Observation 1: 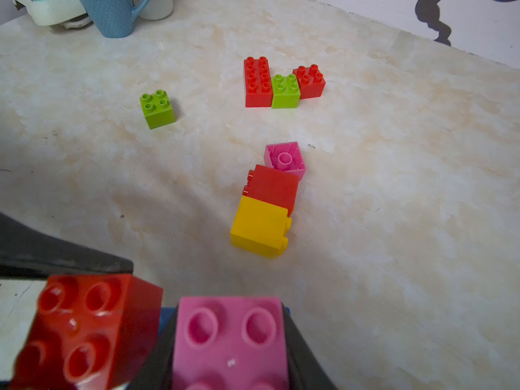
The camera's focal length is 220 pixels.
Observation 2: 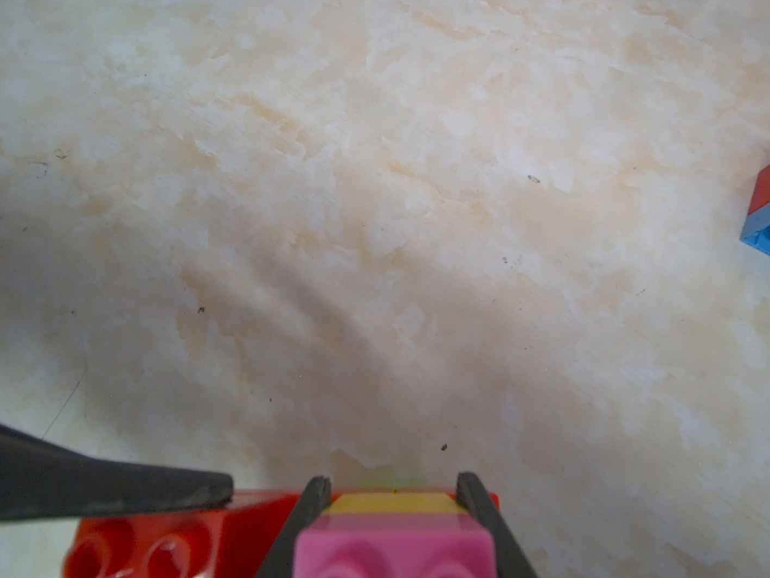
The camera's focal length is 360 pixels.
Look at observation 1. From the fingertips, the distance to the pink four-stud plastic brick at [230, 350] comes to 3.2 cm.
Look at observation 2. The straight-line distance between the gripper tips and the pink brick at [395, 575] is 4.2 cm.
